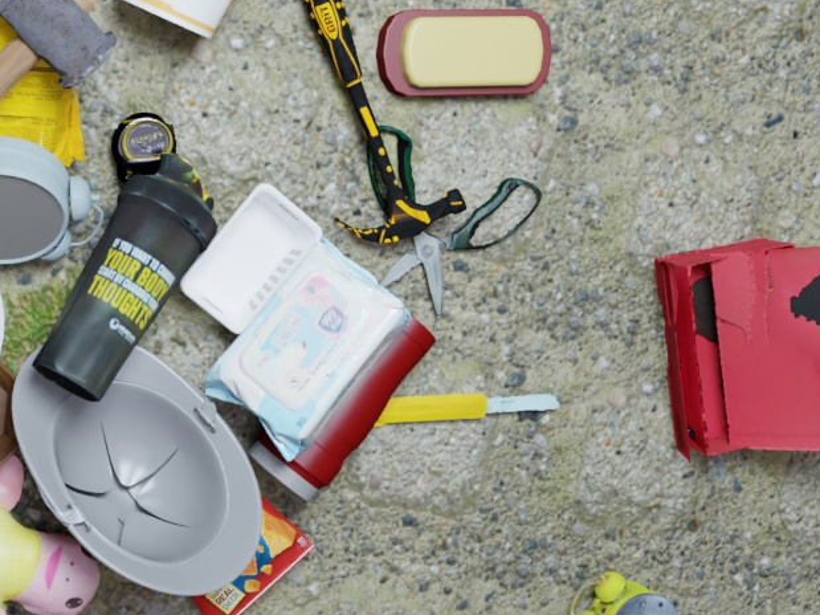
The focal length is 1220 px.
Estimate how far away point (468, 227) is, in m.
1.202
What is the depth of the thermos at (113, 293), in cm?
108.7
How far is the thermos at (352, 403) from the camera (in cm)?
116.7
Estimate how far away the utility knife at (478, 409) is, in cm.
123.1
